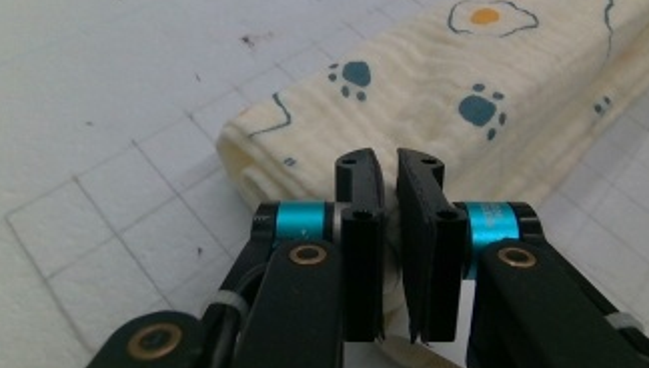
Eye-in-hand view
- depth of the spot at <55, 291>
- approximately 11.7 cm
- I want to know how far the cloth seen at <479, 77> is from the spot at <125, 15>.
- approximately 13.8 cm
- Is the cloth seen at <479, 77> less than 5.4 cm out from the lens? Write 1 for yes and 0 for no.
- 0
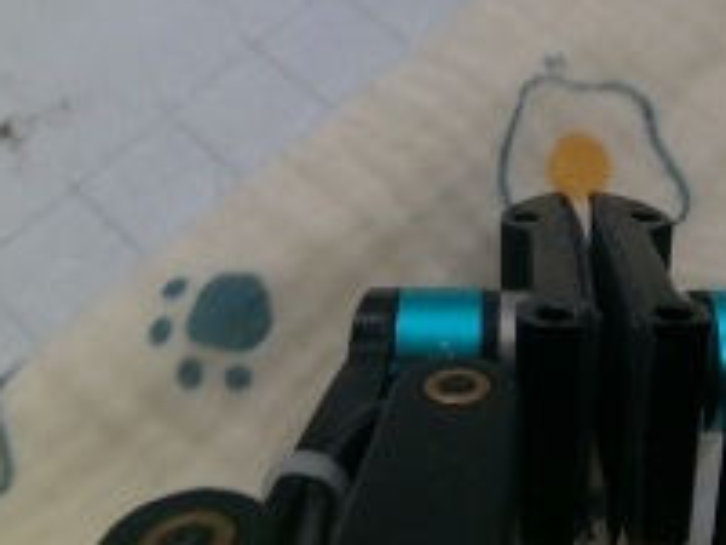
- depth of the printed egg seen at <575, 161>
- approximately 9.9 cm
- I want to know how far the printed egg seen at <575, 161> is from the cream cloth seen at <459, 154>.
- approximately 1.5 cm
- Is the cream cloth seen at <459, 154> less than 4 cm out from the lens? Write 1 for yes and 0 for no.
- 0
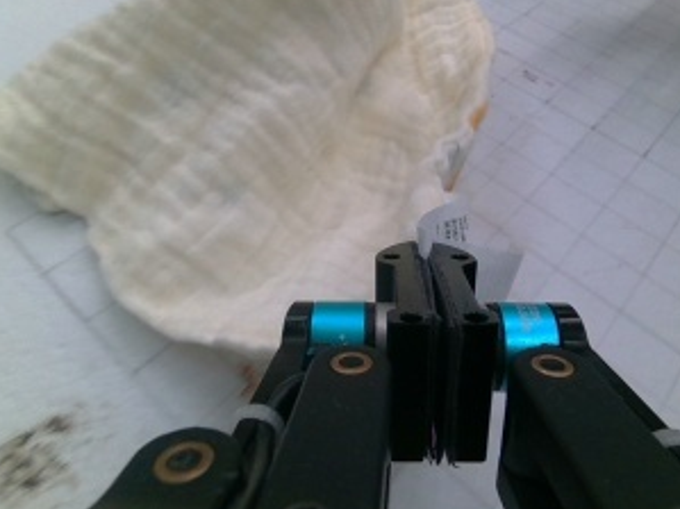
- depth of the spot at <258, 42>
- approximately 15.8 cm
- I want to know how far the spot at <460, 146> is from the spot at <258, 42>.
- approximately 7.5 cm
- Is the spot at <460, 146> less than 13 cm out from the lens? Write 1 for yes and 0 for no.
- 0
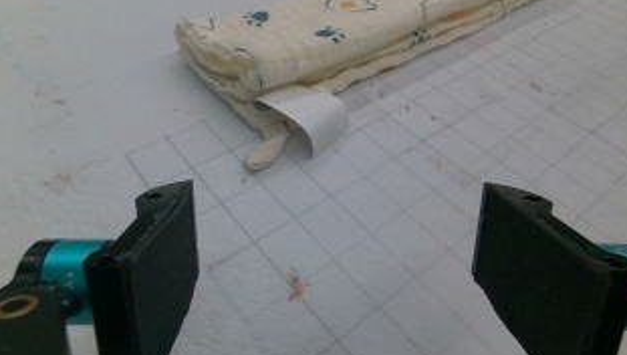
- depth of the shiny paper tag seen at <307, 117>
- approximately 19.6 cm
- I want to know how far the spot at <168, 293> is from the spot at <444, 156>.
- approximately 15.9 cm
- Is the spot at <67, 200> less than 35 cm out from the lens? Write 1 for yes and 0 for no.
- 1
